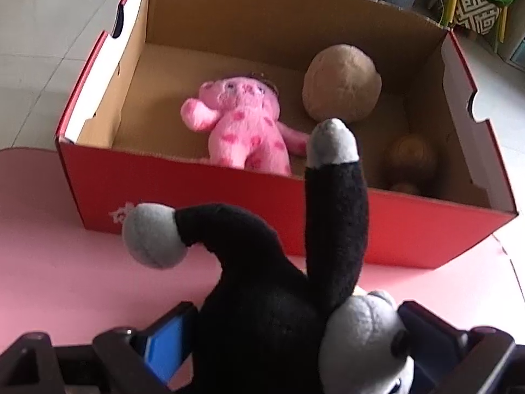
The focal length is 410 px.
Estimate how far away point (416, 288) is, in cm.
35.7
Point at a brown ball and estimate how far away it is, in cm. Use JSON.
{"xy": [410, 159], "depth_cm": 36.2}
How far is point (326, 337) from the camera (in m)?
0.121
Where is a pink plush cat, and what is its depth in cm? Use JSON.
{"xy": [250, 137], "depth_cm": 32.8}
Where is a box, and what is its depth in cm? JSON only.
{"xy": [190, 22], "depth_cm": 37.7}
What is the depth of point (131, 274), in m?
0.280
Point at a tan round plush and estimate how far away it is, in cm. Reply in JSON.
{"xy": [341, 80], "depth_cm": 36.8}
